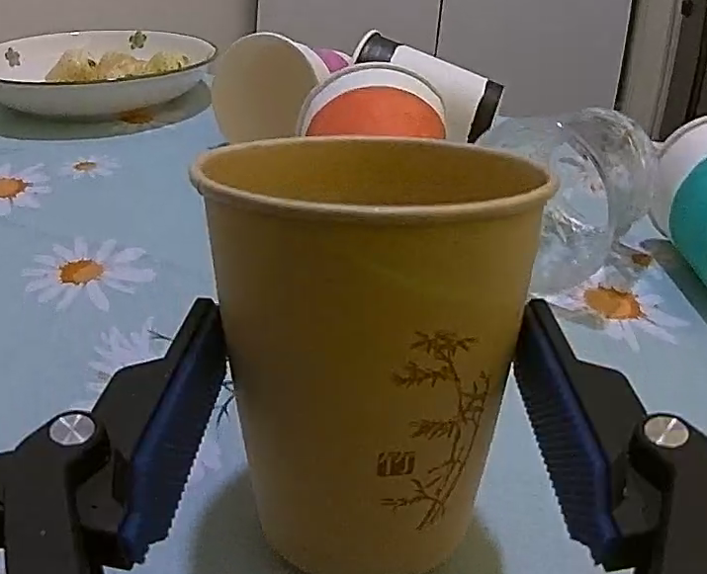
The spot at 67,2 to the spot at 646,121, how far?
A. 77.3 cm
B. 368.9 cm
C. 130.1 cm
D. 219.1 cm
C
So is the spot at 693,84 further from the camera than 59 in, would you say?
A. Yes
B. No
B
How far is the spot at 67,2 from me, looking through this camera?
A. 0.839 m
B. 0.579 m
A
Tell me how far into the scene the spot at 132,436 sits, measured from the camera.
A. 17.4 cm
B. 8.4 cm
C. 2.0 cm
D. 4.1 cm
B
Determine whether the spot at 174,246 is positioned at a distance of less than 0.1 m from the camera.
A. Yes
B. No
B
